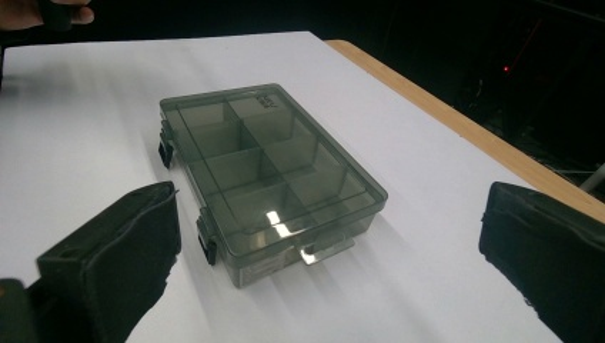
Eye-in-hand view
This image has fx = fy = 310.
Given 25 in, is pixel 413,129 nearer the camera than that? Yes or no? yes
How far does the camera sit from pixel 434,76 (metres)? 1.526 m
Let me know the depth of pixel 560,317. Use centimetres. 6.6 cm
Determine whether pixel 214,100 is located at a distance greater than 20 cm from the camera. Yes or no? yes
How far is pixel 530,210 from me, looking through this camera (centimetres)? 7.2 cm
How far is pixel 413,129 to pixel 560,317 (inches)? 14.8 in
